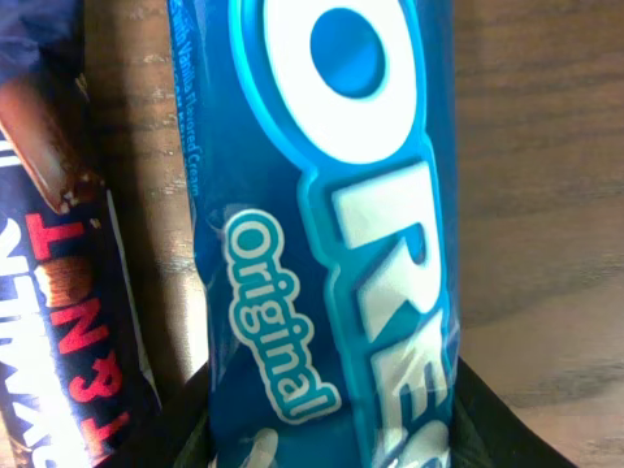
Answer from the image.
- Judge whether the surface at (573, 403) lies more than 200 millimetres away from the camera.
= No.
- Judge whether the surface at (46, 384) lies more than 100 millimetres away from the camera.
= No.
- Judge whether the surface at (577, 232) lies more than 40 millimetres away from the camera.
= Yes.
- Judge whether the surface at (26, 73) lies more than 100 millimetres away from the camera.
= No.
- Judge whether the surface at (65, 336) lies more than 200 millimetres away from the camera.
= No.
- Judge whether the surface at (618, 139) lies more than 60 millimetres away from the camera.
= Yes.
